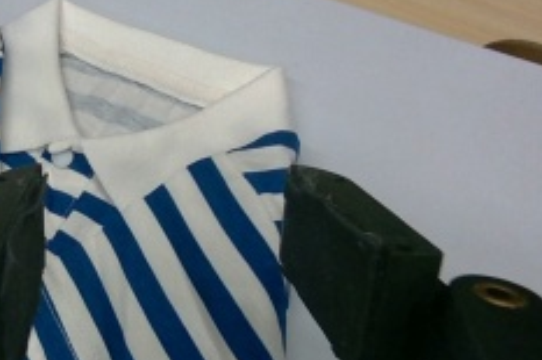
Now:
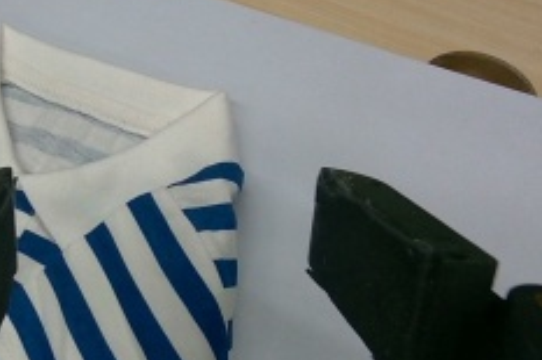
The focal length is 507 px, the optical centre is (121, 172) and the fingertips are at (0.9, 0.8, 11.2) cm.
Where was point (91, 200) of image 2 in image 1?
[150, 164]
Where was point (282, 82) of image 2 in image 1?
[337, 60]
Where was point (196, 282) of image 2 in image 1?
[257, 240]
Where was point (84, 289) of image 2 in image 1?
[144, 246]
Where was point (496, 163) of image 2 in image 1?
out of view
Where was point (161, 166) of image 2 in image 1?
[218, 134]
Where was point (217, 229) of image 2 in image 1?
[277, 192]
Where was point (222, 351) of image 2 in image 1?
[281, 308]
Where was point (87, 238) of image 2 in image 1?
[146, 199]
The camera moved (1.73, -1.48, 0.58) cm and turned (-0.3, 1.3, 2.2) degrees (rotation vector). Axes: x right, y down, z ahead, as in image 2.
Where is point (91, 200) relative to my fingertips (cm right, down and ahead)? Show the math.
Same point in image 1: (150, 164)
Lens distortion: small
Corrected for the turn = (150, 164) rotated by (0.3, -1.3, -2.2) degrees = (138, 160)
Shift in x = 138 - 91 = 47 px
Pixels from centre = 138 - 121 = 17 px
Depth = (focal length · move right - pixels from centre · move ahead) / shift = (507 · 1.73 - 17 · 0.58) / 47 = (877.11 - 9.86) / 47 = 867.25 / 47 = 18.5 cm
Right of the camera = (x - centre x) · depth / focal length = (91 - 121) · 18.5 / 507 = -1.1 cm
Down from the camera = (y - centre y) · depth / focal length = (200 - 172) · 18.5 / 507 = 1.0 cm
Offset = (right, down, depth) - fingertips = (-1.1, 1.0, 18.5) - (0.9, 0.8, 11.2) = (-2.0, 0.2, 7.3) cm
Between the fingers? no
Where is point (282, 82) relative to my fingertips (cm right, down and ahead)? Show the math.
Same point in image 1: (337, 60)
Lens distortion: small
Corrected for the turn = (337, 60) rotated by (0.3, -1.3, -2.2) degrees = (319, 50)
Shift in x = 319 - 282 = 37 px
Pixels from centre = 319 - 121 = 198 px
Depth = (focal length · move right - pixels from centre · move ahead) / shift = (507 · 1.73 - 198 · 0.58) / 37 = (877.11 - 114.84) / 37 = 762.27 / 37 = 20.6 cm
Right of the camera = (x - centre x) · depth / focal length = (282 - 121) · 20.6 / 507 = 6.5 cm
Down from the camera = (y - centre y) · depth / focal length = (82 - 172) · 20.6 / 507 = -3.7 cm
Offset = (right, down, depth) - fingertips = (6.5, -3.7, 20.6) - (0.9, 0.8, 11.2) = (5.6, -4.5, 9.4) cm
Between the fingers? no
